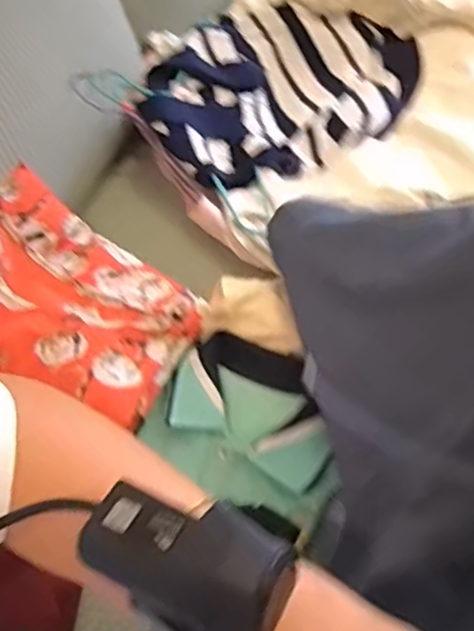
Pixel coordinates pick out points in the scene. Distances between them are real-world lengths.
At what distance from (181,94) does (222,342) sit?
353 mm

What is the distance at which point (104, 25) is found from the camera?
827 millimetres

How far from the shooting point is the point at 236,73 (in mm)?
862

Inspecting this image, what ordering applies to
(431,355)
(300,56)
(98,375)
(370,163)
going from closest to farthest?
(431,355) → (98,375) → (370,163) → (300,56)

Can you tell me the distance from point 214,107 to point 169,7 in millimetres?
260

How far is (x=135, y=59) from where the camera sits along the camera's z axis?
0.929 metres

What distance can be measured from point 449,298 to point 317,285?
126mm

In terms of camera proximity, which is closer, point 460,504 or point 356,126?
point 460,504

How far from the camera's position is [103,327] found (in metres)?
0.599

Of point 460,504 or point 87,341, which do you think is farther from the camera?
point 87,341

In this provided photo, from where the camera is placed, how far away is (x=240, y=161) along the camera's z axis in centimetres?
80.5

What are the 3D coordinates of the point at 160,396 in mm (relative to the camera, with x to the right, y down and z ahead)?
(-69, 72, 598)

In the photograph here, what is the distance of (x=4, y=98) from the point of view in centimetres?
68.1

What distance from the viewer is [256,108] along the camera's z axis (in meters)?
0.834

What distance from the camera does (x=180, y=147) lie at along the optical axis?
29.38 inches

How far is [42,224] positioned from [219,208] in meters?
0.208

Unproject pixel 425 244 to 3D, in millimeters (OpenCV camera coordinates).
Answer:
(152, -58, 547)

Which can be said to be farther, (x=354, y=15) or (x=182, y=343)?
(x=354, y=15)

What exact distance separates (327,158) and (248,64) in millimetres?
184

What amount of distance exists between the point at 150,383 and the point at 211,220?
22.8 centimetres

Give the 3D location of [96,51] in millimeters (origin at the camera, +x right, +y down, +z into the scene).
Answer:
(-185, -350, 851)

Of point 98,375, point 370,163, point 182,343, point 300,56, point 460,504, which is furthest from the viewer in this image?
point 300,56

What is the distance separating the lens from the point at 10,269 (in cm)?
59.4
